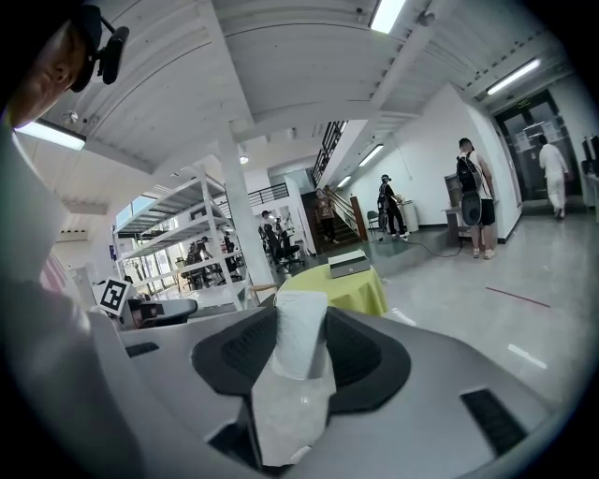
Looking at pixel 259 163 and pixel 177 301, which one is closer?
pixel 177 301

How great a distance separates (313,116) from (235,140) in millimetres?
1239

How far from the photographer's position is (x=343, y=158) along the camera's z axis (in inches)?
139.44

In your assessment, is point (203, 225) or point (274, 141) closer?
point (203, 225)

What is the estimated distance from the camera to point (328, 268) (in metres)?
1.071

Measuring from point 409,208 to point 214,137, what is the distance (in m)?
4.110

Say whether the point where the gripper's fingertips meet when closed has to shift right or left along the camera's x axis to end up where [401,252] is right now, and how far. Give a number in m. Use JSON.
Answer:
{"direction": "right", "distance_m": 1.663}

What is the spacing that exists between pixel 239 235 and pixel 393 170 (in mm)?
4137

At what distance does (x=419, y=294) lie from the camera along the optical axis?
1.288 meters

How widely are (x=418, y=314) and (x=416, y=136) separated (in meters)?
3.501

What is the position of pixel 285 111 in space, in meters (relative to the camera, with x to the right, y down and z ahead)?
(-0.233, -1.883, 1.674)

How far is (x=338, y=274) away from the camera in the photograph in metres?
0.810

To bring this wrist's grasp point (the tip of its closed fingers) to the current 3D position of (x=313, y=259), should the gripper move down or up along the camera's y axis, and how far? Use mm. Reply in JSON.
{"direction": "down", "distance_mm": 473}

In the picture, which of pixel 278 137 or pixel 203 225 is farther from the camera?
pixel 278 137

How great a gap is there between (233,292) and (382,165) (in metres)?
4.768

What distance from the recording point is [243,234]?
168.1 cm

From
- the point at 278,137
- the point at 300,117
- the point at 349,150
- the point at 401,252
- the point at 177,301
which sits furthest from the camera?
the point at 278,137

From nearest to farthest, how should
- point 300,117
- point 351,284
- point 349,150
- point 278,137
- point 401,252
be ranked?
point 351,284
point 300,117
point 401,252
point 349,150
point 278,137

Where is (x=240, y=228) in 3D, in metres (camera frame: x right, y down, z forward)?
(-0.768, -0.121, 1.676)

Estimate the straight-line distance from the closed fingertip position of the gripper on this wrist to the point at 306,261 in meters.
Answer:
3.406

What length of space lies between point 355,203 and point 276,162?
5.883 meters

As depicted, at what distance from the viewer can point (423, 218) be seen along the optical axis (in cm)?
281.9

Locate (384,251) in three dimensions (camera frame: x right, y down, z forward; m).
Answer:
(1.533, 0.238, 2.403)

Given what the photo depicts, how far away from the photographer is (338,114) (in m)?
1.783

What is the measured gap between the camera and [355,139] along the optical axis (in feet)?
8.557

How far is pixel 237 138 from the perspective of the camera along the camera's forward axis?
5.792 ft

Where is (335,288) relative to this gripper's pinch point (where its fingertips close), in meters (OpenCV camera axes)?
(0.180, 0.204, 0.582)
